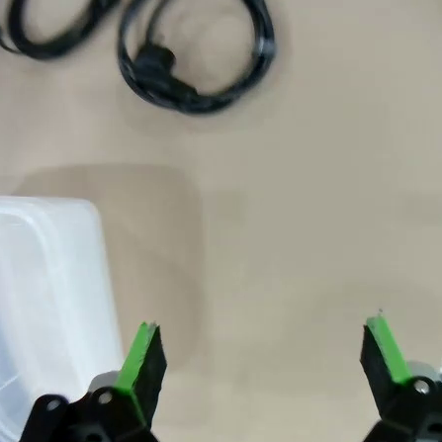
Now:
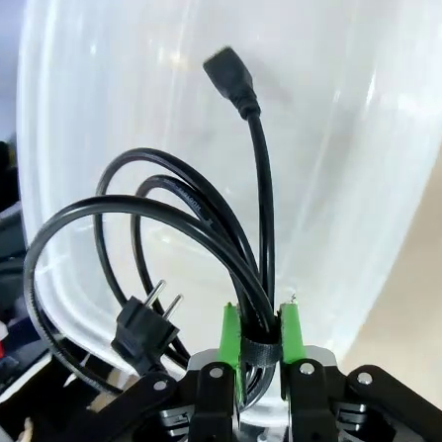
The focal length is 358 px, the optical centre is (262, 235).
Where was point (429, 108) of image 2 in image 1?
[73, 341]
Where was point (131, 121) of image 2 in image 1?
[7, 323]
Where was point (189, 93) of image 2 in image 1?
[29, 305]
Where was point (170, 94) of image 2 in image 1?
[21, 306]
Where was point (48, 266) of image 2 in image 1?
out of view
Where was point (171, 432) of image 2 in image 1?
on the gripper
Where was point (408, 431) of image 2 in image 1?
on the gripper
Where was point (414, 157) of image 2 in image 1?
[77, 361]
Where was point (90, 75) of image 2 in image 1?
out of view
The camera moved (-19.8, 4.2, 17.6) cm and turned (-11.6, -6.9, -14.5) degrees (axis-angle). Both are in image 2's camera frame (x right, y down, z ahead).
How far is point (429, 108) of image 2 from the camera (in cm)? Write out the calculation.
Same point in image 1: (73, 341)
Lens distortion: too large to triangulate
Depth ≈ 11.6 cm
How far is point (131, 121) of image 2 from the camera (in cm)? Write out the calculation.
Same point in image 1: (7, 323)
Lens distortion: too large to triangulate
Depth ≈ 25.3 cm
